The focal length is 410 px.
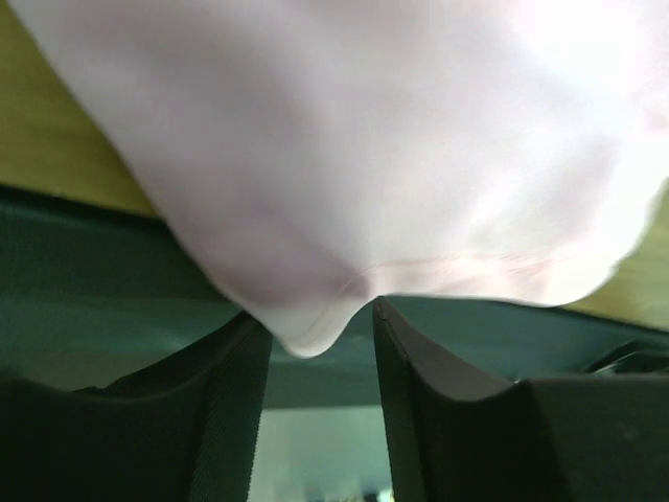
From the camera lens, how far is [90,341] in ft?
0.46

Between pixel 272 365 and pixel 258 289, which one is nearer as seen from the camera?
pixel 258 289

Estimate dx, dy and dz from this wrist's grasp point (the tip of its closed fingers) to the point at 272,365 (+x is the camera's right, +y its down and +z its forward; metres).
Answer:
(-0.024, 0.033, 0.044)

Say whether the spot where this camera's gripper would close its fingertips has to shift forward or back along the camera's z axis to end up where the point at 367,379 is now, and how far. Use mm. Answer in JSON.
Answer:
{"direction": "forward", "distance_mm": 89}

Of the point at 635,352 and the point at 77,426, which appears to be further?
the point at 635,352

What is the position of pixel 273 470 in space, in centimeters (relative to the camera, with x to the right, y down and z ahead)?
(-5.9, 19.7, 37.5)

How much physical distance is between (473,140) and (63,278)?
119 mm

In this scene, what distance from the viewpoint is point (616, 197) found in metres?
0.13

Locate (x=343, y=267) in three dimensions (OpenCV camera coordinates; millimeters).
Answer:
(2, 4, 135)

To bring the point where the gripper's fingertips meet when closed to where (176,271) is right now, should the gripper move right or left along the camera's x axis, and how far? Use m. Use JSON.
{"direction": "left", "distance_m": 0.043}

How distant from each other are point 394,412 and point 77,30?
9.4 centimetres

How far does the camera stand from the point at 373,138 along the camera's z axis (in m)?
0.10

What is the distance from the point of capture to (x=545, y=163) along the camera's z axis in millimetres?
120

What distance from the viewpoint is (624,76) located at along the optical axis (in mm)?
103

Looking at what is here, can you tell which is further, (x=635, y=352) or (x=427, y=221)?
(x=635, y=352)

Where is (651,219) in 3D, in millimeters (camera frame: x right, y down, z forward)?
(132, -15, 169)

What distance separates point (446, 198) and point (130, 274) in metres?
0.10

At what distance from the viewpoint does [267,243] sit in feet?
0.39

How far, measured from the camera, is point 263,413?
24.5cm

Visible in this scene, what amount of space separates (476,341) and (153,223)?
0.626 feet

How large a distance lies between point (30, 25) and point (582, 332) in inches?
12.26

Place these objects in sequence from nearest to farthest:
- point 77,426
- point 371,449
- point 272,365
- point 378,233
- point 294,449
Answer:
point 77,426 → point 378,233 → point 272,365 → point 294,449 → point 371,449

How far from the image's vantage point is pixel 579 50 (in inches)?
3.66

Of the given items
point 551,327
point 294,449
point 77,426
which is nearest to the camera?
point 77,426

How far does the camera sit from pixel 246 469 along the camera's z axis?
0.345ft

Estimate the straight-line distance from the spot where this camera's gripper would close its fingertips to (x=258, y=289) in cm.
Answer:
2.7

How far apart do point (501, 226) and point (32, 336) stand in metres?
0.16
